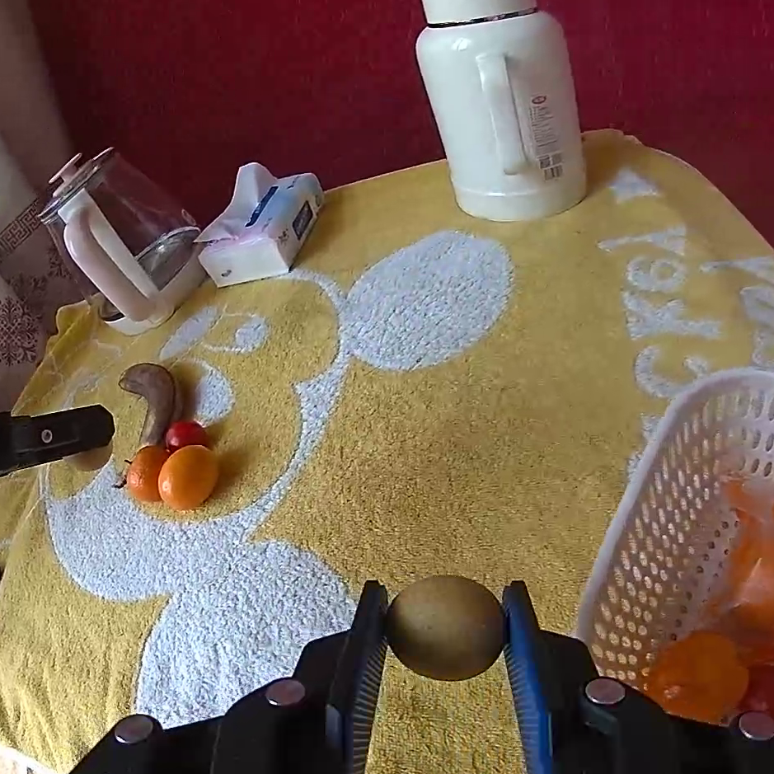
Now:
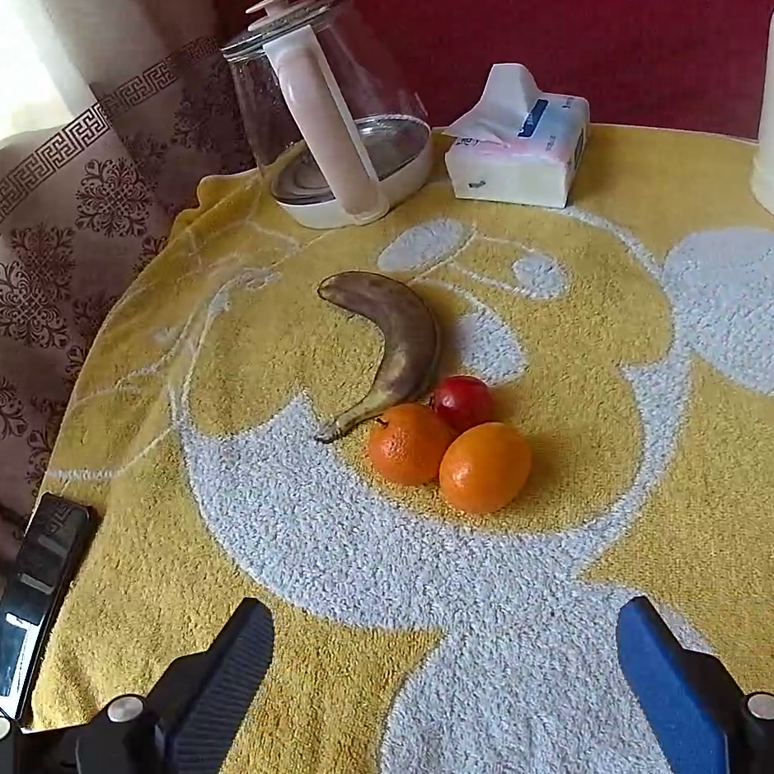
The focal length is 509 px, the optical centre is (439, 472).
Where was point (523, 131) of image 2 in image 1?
[250, 221]
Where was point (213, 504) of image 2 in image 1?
[61, 543]
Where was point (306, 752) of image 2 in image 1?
[101, 690]
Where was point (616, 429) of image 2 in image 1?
[282, 432]
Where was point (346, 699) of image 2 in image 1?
[121, 650]
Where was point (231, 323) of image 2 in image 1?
hidden
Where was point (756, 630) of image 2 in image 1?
[376, 557]
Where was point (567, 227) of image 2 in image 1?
[285, 288]
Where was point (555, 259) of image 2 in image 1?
[264, 318]
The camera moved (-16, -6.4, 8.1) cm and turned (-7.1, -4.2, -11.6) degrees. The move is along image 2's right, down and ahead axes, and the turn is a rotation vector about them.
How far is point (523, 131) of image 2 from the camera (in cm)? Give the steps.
Match in image 1: (250, 221)
Lens distortion: too large to triangulate
Estimated depth ≈ 32.1 cm
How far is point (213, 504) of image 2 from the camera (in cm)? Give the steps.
Match in image 1: (61, 543)
Lens distortion: too large to triangulate
Estimated depth ≈ 27.9 cm
